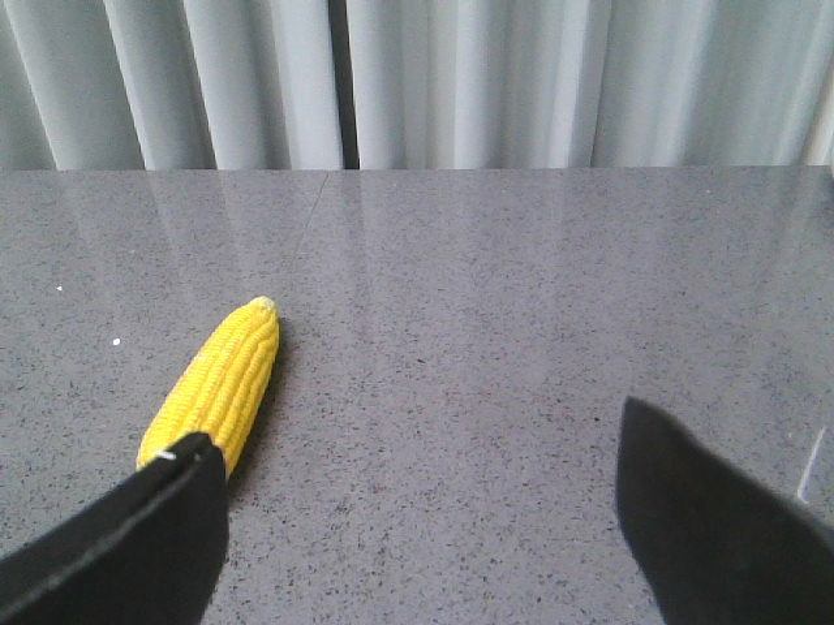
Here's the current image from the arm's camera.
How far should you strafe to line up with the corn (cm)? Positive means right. -11.6
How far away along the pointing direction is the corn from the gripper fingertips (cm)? 22.2
